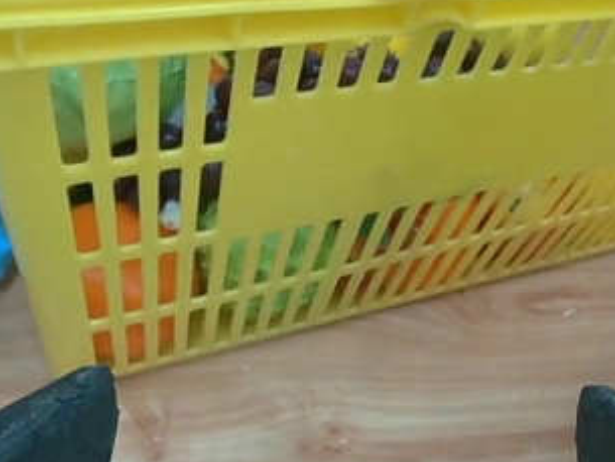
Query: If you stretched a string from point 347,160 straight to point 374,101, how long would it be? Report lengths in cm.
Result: 3.1
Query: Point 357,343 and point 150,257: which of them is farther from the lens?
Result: point 357,343
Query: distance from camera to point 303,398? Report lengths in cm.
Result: 40.5
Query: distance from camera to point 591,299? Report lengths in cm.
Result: 49.3
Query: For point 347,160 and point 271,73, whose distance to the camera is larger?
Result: point 347,160
